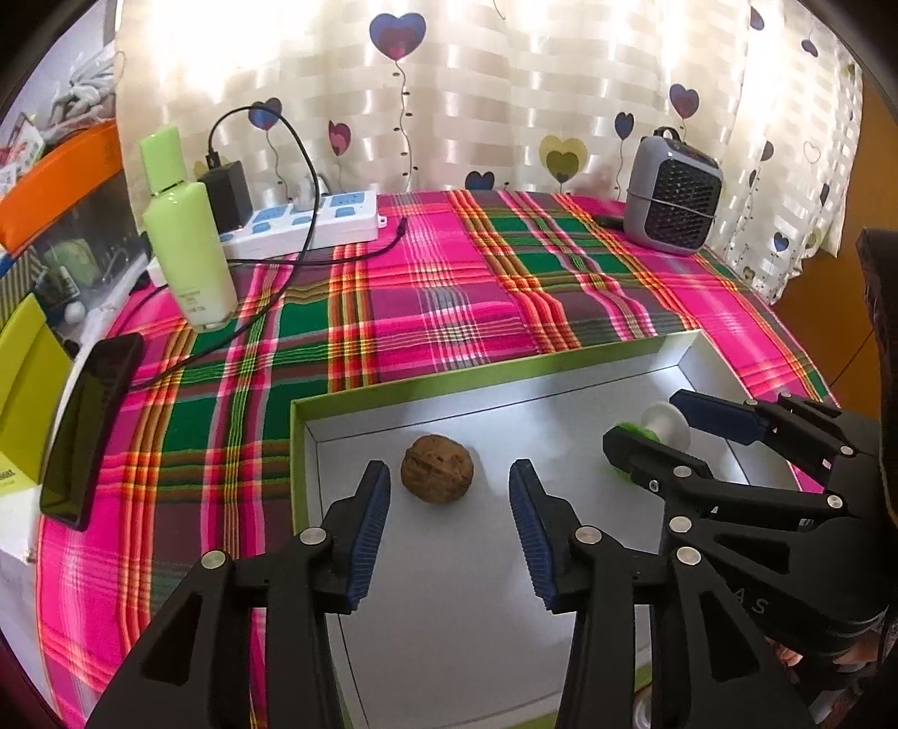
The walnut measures 1.1 in across.
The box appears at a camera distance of 5.8 in.
